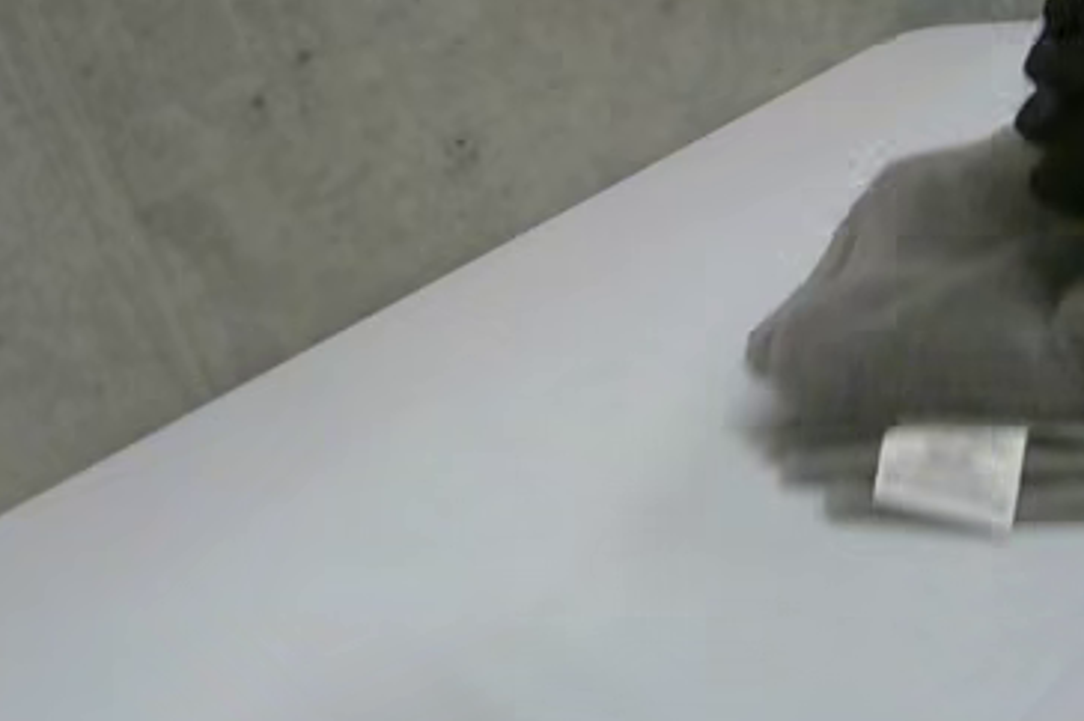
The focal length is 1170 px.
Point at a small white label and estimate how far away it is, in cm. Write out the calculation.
Position in the image: (954, 472)
Edge pixels: (878, 457), (1019, 480)
Apparent size = sqrt((1019 - 878)^2 + (480 - 457)^2) = 143 px
Physical size ≈ 5.0 cm
Distance = focal length * physical size / apparent size = 1170 * 5.0 / 143 = 40.9 cm
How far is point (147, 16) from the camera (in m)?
0.659
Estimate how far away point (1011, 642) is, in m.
0.319
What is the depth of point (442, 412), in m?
0.570
